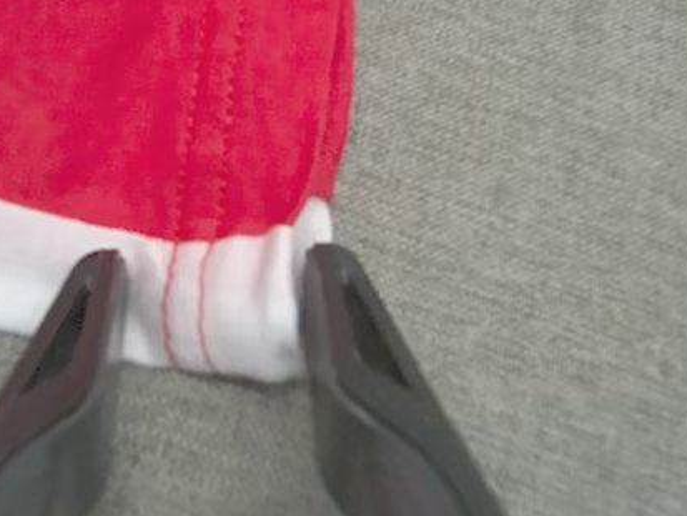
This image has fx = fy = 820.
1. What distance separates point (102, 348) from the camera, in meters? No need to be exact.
0.08 meters
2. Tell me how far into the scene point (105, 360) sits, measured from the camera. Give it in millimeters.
77 millimeters
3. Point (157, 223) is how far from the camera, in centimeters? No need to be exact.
10 centimeters
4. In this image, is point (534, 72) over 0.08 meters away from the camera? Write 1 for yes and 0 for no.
1
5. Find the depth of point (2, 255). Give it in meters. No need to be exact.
0.09 meters
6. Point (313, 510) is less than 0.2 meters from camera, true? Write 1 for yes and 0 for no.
1
